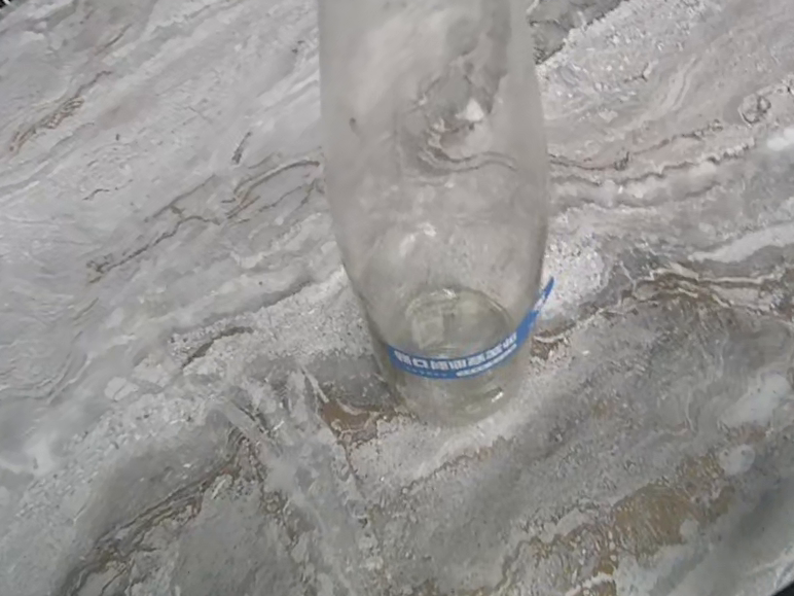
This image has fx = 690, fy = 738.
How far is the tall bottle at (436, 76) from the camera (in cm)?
17.6
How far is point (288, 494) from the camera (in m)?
0.33
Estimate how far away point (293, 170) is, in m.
0.41
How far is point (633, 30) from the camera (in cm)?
43.7
